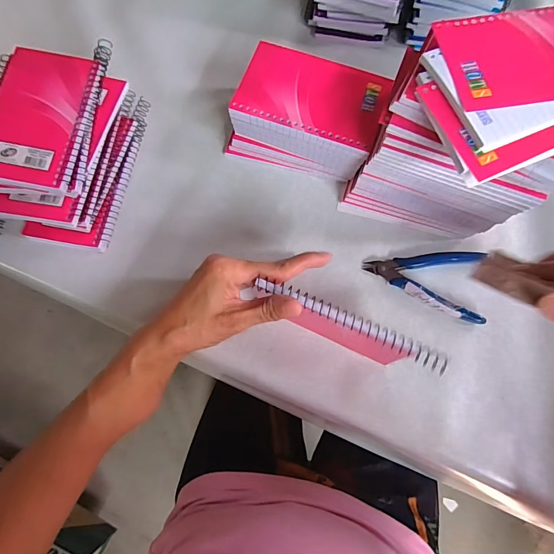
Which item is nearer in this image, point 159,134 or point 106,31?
point 159,134

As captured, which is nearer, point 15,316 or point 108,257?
point 108,257

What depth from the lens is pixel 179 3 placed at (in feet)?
1.540

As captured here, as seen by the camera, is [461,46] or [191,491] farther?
[191,491]

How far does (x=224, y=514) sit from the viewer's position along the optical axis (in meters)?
0.380

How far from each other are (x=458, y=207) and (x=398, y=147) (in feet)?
0.272

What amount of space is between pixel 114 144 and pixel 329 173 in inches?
8.77

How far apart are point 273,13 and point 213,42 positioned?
0.276ft

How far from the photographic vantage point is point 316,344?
0.338 meters

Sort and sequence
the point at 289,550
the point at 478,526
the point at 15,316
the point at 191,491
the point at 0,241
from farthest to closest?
the point at 15,316 > the point at 478,526 > the point at 191,491 > the point at 0,241 > the point at 289,550

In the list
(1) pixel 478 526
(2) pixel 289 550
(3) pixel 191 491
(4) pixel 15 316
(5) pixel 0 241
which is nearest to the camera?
(2) pixel 289 550

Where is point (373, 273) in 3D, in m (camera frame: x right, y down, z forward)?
(0.095, -0.004, 0.358)

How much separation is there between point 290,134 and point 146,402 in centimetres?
25.8

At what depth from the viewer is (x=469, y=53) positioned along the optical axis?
0.259 m

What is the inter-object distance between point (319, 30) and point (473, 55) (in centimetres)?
25.4

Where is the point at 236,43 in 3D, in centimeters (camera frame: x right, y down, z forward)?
(-4.9, -28.1, 45.1)

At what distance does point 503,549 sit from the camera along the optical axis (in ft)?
3.359

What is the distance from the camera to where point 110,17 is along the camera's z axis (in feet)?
1.507

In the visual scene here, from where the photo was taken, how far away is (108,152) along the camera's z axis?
1.226ft

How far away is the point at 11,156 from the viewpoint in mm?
322

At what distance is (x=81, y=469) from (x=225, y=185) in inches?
11.25

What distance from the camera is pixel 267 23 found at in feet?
1.507

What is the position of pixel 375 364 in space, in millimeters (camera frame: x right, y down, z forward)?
(90, 80, 332)
